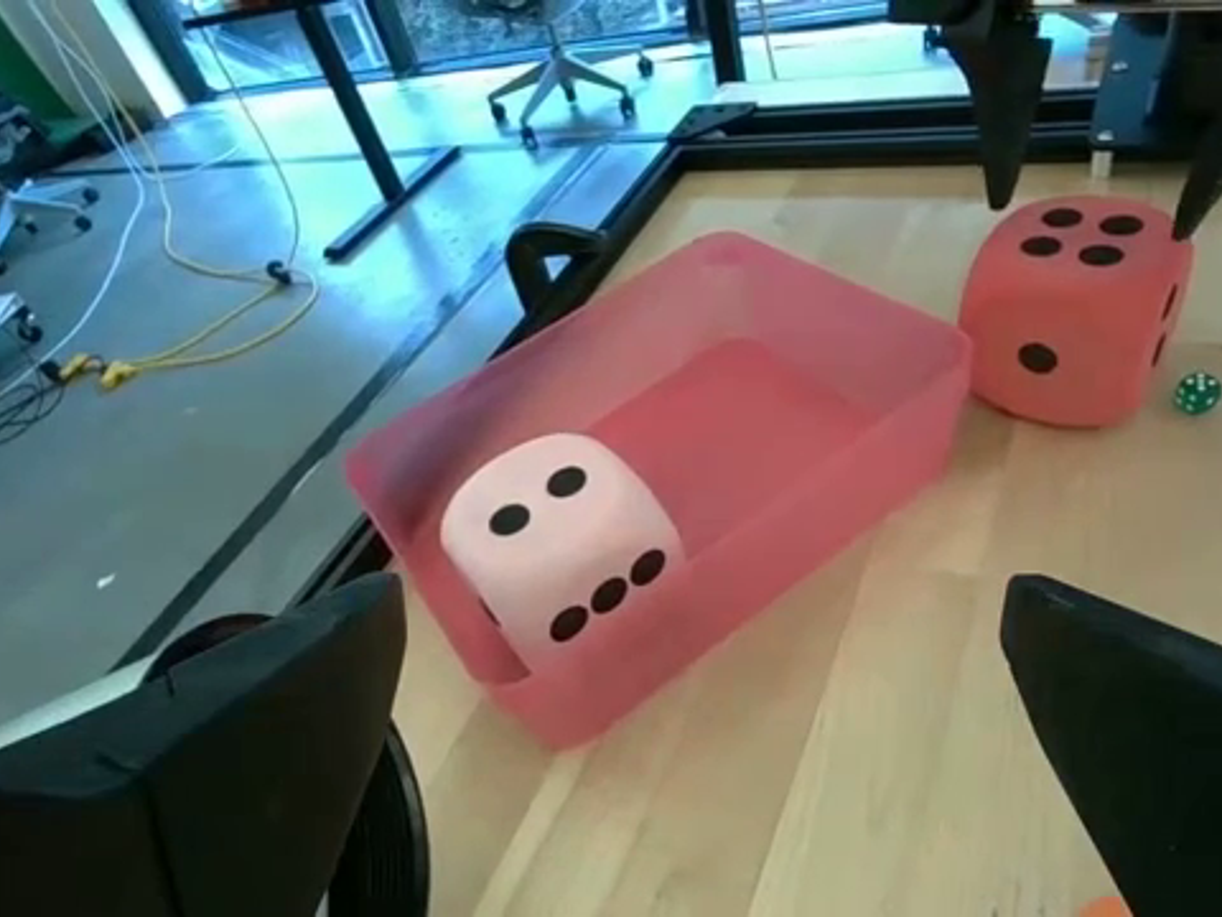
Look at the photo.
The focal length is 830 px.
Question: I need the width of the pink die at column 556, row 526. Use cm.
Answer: 7.6 centimetres

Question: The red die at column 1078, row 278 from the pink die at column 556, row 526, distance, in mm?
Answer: 250 millimetres

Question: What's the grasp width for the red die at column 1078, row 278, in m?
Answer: 0.090 metres

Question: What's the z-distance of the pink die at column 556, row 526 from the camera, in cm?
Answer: 32.3 centimetres

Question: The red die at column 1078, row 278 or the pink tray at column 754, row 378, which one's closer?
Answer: the red die

